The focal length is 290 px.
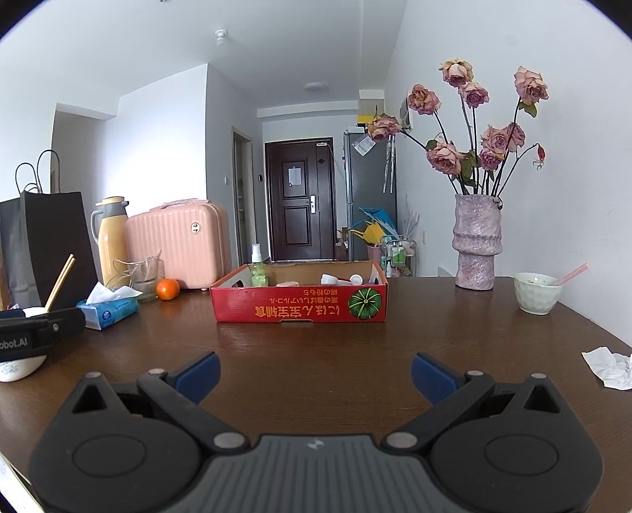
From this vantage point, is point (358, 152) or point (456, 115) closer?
point (456, 115)

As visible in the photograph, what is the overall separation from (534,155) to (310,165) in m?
4.557

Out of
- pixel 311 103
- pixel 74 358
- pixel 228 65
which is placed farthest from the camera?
pixel 311 103

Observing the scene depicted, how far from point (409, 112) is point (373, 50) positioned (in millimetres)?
1024

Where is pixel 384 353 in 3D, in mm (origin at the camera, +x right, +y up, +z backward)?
(98, -99, -413)

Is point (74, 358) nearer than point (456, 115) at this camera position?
Yes

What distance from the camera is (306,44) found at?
7.404ft

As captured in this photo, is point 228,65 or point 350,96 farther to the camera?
point 350,96

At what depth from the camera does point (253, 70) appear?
9.178ft

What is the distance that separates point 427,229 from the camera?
6.339 ft

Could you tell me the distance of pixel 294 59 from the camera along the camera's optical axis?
2.618m

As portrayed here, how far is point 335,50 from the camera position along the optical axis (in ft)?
7.873

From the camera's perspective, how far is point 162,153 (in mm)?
2740

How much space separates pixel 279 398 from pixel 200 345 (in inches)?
8.07

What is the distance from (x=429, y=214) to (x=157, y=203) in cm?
281.6

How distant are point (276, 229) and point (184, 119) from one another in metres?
2.724

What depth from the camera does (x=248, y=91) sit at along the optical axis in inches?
136.04

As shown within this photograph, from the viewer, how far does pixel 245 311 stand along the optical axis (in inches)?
21.36

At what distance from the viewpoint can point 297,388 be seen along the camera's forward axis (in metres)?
0.341

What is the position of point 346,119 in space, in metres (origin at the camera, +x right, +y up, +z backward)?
(0.500, 2.800, -4.377)

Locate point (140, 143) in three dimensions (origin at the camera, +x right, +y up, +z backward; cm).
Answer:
(-207.8, 168.0, -272.1)

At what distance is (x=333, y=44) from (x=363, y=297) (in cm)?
306.3

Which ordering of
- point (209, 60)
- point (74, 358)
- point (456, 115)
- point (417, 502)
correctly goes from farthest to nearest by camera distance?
point (209, 60) → point (456, 115) → point (74, 358) → point (417, 502)
